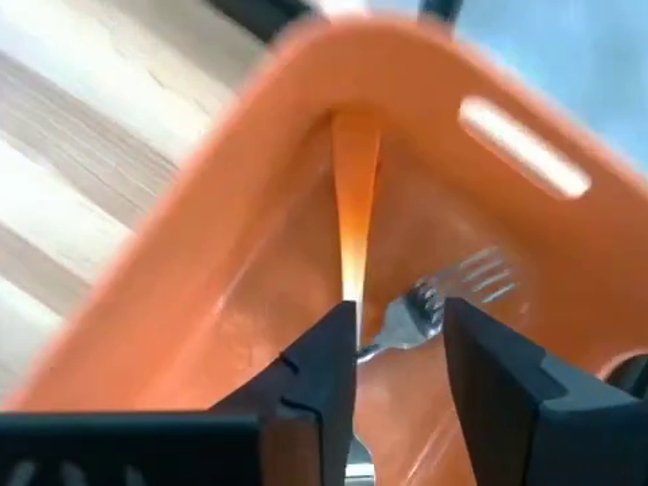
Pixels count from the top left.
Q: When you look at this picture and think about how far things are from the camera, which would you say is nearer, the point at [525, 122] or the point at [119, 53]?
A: The point at [525, 122]
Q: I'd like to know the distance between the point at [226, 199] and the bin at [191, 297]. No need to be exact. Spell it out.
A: Forty-seven millimetres
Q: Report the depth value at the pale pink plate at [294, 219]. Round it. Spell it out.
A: Can't see any pale pink plate
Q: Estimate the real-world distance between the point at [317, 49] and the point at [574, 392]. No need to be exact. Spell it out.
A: One hundred one millimetres
